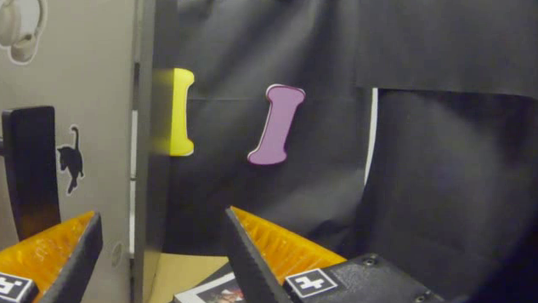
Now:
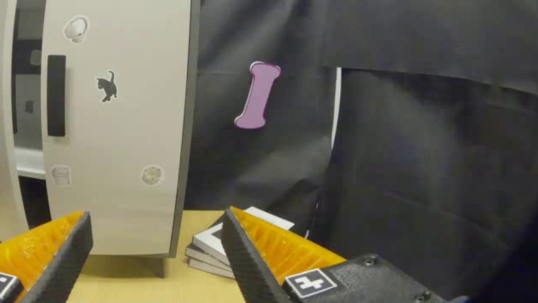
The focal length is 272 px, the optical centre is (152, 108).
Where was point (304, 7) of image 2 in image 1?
[331, 16]
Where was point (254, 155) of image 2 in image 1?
[272, 194]
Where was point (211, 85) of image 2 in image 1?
[220, 114]
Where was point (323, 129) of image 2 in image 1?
[355, 163]
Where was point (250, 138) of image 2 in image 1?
[267, 175]
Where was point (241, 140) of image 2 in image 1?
[256, 177]
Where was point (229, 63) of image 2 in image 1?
[241, 87]
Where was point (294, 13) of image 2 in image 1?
[319, 23]
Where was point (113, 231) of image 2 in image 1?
hidden
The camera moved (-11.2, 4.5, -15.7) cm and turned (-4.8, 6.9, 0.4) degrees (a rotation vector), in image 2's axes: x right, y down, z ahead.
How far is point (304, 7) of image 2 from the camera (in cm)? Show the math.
In image 1: (331, 16)
Lens distortion: too large to triangulate
Estimated depth ≈ 92.3 cm
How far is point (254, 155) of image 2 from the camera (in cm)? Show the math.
In image 1: (272, 194)
Lens distortion: too large to triangulate
Estimated depth ≈ 104.5 cm
